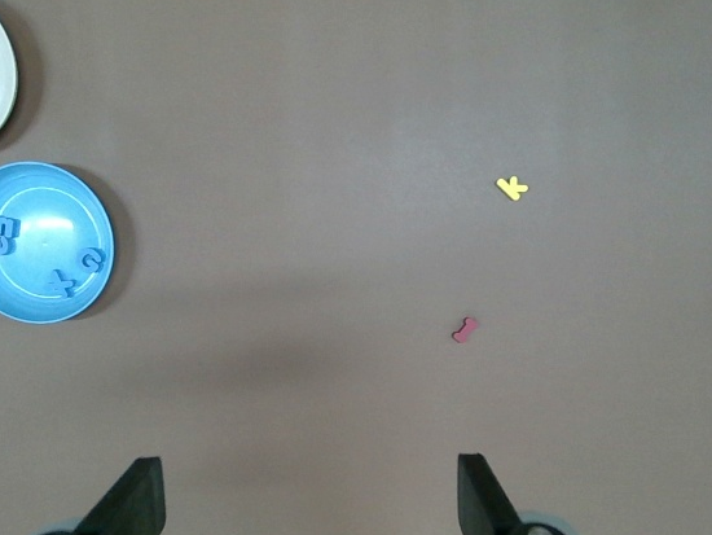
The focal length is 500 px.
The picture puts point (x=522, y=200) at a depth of 61.9 cm.
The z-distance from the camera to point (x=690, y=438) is 64.5 cm.
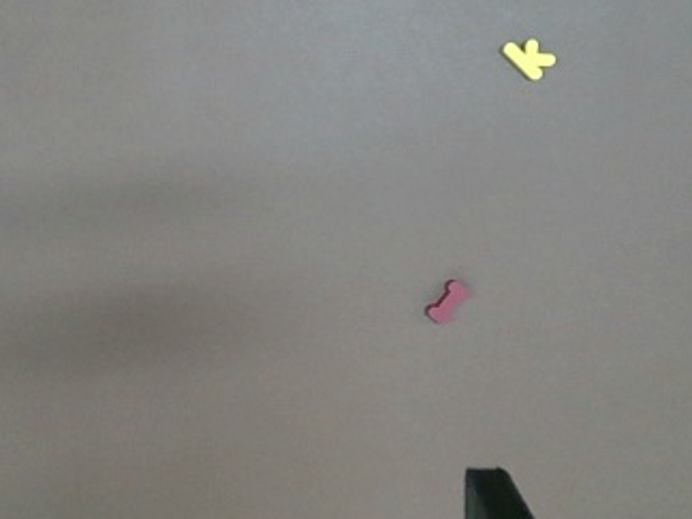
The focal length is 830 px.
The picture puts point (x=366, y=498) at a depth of 64.4 cm.
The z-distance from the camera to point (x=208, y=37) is 56.4 cm.
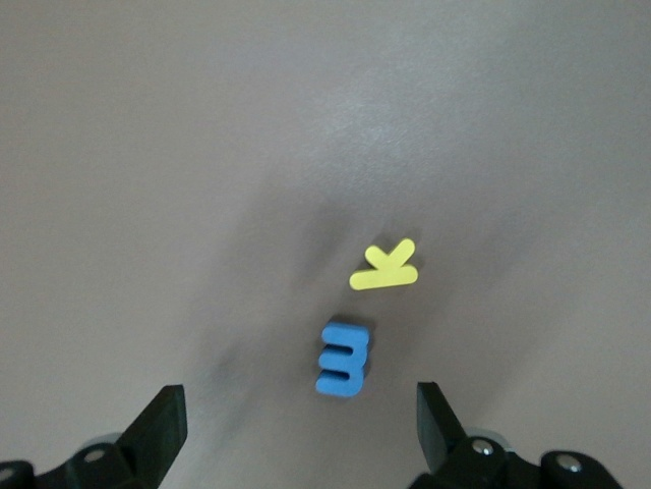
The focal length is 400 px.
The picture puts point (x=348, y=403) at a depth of 21.3 cm.
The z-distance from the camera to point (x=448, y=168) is 19.5 cm.
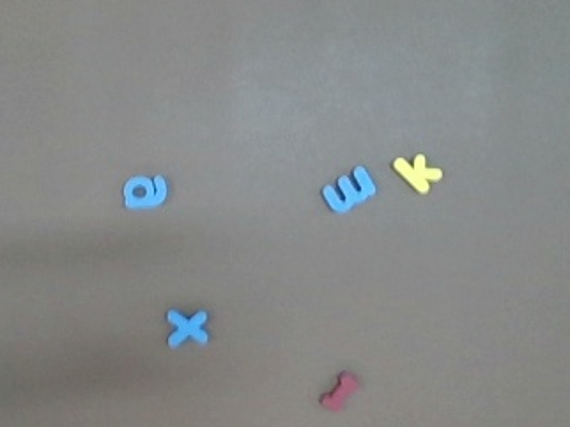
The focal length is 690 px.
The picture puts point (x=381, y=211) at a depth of 55.4 cm.
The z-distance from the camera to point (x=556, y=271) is 57.1 cm.
